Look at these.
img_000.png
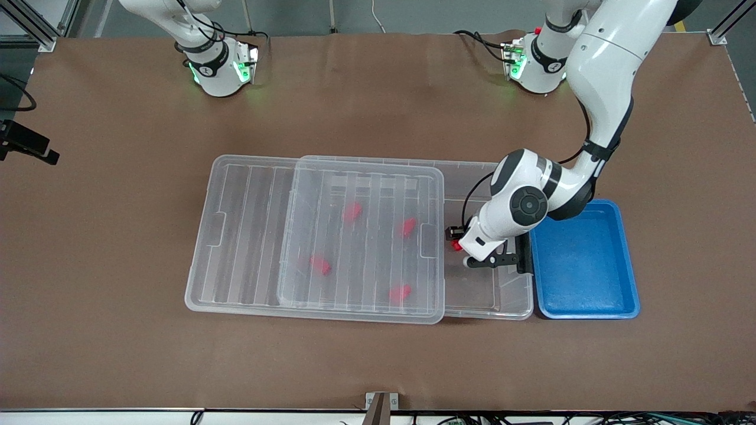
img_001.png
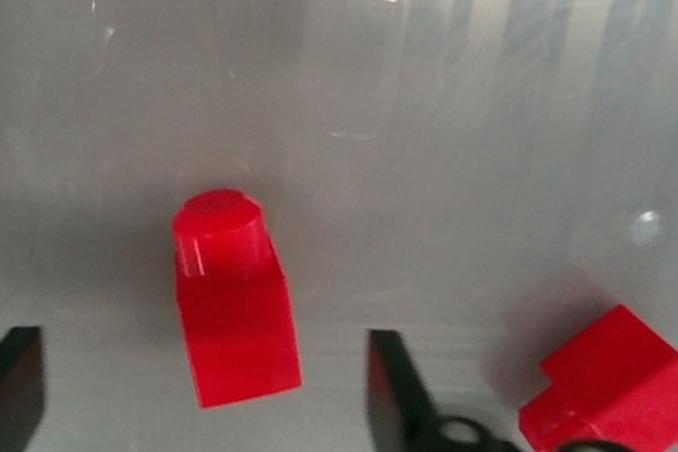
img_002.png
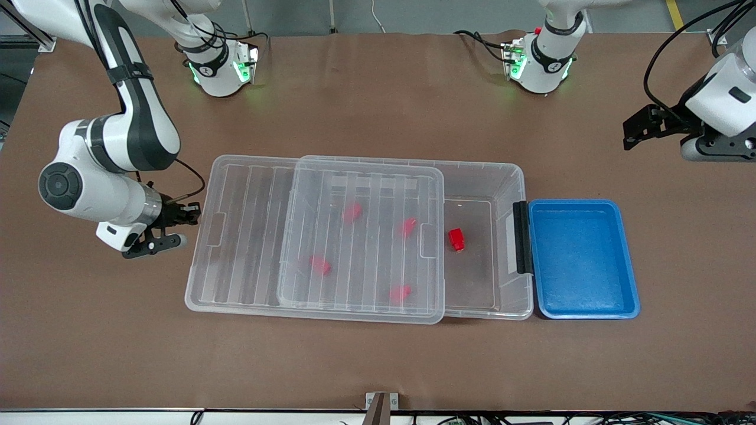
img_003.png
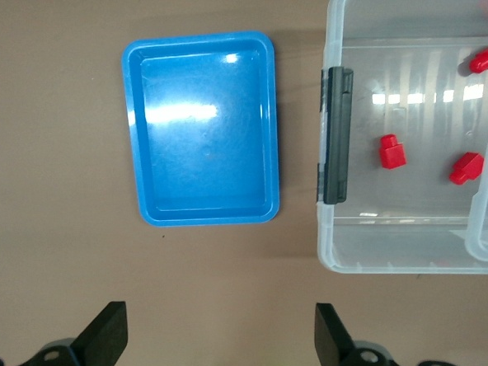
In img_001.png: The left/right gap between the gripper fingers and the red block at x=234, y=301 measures 0.007 m to the right.
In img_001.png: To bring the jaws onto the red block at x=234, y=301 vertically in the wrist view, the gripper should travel 0.012 m up.
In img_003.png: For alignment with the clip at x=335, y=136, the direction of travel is right.
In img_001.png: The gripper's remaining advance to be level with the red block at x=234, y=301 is 0.021 m.
